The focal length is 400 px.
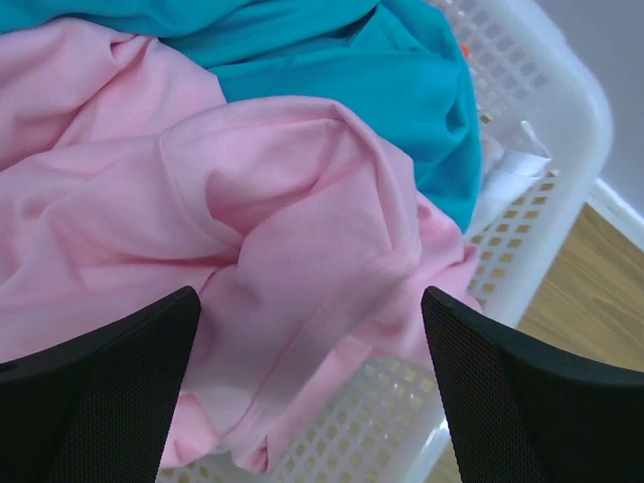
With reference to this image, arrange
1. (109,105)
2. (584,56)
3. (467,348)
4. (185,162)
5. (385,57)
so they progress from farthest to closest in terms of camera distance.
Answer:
(584,56) > (385,57) > (109,105) > (185,162) > (467,348)

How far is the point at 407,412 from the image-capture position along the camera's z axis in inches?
7.68

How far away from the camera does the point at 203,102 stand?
0.158 metres

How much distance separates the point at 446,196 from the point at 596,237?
0.786 feet

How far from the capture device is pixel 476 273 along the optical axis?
0.717 feet

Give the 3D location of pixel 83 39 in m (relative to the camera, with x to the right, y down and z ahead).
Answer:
(-0.092, -0.078, 0.148)

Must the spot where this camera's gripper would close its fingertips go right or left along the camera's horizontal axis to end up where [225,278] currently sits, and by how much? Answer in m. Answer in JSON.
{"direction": "left", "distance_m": 0.033}

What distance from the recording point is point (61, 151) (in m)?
0.152

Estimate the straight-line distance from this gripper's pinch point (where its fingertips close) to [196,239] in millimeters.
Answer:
48

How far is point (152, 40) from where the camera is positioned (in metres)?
0.157

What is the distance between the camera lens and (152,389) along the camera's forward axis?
0.358ft

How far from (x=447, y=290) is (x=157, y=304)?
122mm

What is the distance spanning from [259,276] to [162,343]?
0.140 feet

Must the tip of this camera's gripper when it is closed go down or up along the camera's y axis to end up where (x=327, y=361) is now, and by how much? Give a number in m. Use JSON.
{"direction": "down", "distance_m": 0.044}

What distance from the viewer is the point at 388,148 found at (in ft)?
0.452

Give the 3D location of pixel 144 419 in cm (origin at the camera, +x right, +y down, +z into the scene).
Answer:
(-4.8, 4.6, 10.5)

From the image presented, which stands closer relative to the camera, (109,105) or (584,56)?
(109,105)

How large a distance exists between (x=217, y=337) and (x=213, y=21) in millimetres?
128

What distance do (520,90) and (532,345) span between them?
0.665 ft

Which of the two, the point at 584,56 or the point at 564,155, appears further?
the point at 584,56

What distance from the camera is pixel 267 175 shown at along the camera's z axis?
0.463 feet

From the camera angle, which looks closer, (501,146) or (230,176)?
(230,176)

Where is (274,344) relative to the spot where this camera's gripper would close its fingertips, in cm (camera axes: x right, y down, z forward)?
(-1.4, 2.0, 0.7)

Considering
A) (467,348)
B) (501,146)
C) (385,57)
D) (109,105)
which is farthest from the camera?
(501,146)

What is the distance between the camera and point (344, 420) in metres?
0.220

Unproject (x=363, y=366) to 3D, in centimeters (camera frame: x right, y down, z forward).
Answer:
(2.3, 7.1, 23.1)

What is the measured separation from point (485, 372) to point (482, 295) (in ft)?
0.411
